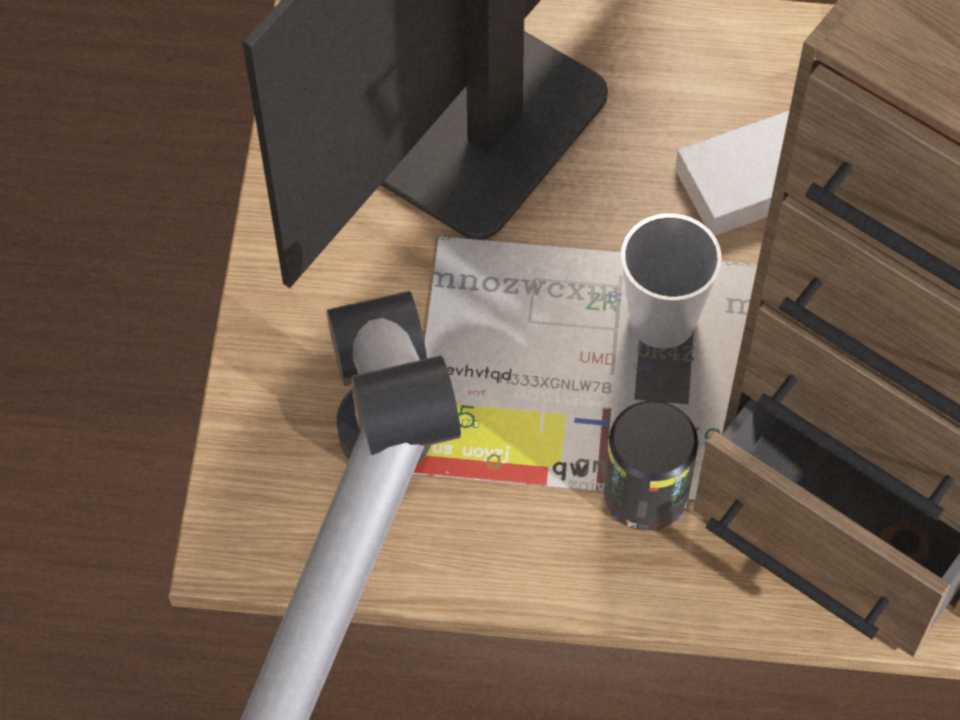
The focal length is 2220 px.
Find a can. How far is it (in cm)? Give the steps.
Location: (650, 465)
Endpoints: (607, 458), (692, 472)
Size in the image = sqrt((692 - 607)^2 + (472 - 458)^2) = 86 px
Actual size ≈ 7.1 cm
Depth = focal length * actual size / size in the image = 2220 * 7.1 / 86 = 183.3 cm
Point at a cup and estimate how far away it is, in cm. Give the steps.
Location: (669, 271)
Endpoints: (637, 337), (688, 217)
Size in the image = sqrt((688 - 637)^2 + (337 - 217)^2) = 130 px
Actual size ≈ 12.1 cm
Depth = focal length * actual size / size in the image = 2220 * 12.1 / 130 = 206.6 cm
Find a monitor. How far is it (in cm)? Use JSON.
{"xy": [383, 97], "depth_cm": 187.2}
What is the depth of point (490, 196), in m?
2.069
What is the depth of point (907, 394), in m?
1.642
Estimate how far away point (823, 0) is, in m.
3.338
